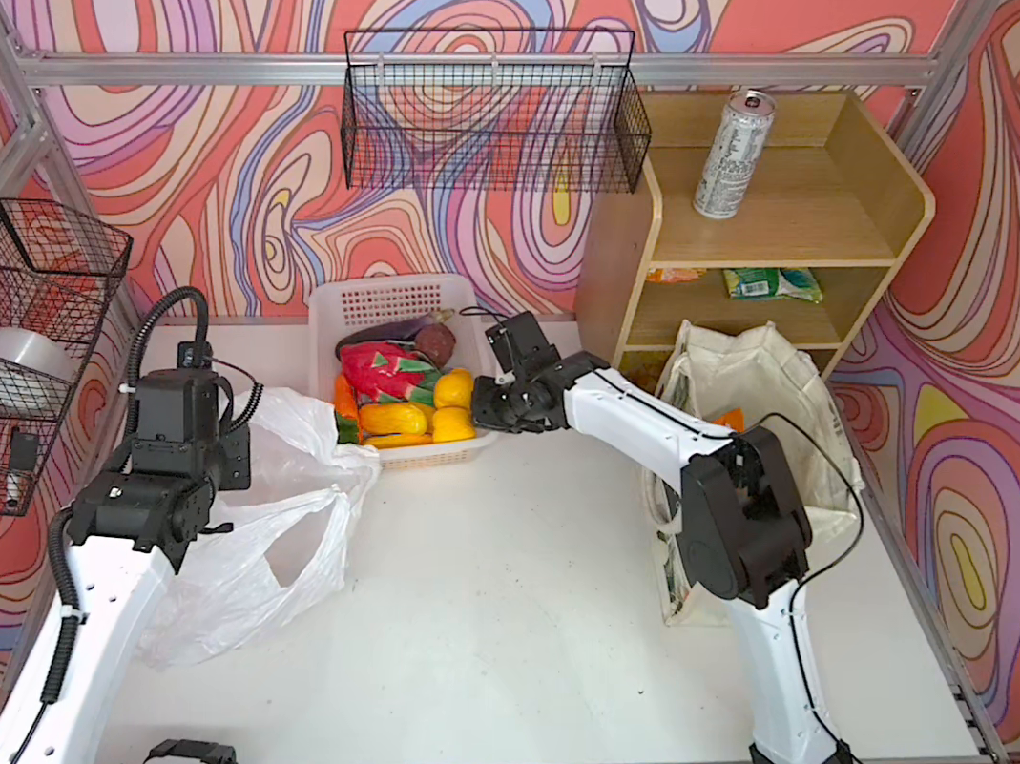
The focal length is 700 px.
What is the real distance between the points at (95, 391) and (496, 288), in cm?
69.8
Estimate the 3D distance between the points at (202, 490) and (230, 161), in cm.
66.4
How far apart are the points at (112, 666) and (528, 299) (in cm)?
96.5
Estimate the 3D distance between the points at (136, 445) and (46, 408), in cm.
27.4
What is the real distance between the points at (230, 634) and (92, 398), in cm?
59.6
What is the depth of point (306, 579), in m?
0.741
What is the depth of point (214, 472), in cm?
61.7
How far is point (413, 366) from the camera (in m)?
1.051
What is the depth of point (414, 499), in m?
1.008
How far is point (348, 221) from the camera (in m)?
1.131
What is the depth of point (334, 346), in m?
1.146
